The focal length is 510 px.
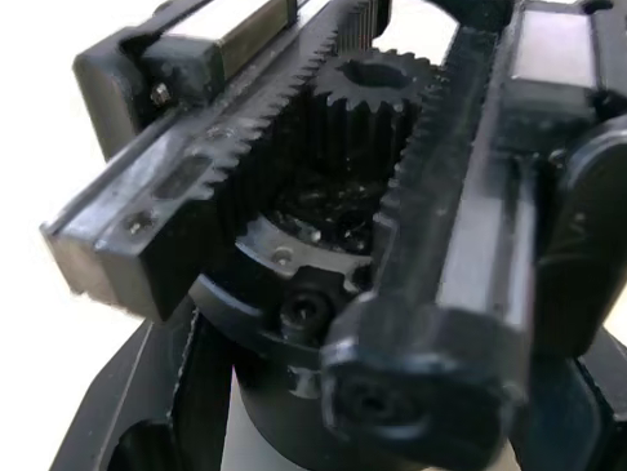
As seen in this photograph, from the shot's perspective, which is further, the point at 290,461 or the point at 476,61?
the point at 290,461

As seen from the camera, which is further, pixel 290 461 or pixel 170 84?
pixel 290 461

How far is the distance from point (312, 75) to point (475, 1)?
2.5 cm

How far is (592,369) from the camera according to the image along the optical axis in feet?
0.209

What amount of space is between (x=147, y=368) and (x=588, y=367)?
5.6 cm

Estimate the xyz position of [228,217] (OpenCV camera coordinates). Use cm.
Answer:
(-0.9, -0.2, 5.6)

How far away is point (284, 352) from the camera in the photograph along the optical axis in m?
0.061

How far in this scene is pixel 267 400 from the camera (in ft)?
0.260

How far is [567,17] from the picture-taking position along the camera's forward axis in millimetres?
63

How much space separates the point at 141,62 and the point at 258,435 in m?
0.066

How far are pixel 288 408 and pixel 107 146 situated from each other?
45 millimetres

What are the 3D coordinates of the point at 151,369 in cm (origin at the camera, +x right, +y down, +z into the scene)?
(-2.1, 1.7, 6.4)

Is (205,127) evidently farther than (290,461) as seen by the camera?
No

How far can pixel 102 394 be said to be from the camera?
0.204 feet

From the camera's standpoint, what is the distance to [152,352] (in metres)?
0.067

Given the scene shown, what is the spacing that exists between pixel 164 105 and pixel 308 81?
1.8cm

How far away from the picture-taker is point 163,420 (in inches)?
2.31

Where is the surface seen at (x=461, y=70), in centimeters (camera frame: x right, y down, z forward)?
(1.8, -2.1, 6.3)

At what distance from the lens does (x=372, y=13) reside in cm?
8.0

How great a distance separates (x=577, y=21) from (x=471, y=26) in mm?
14

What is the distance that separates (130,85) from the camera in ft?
0.197
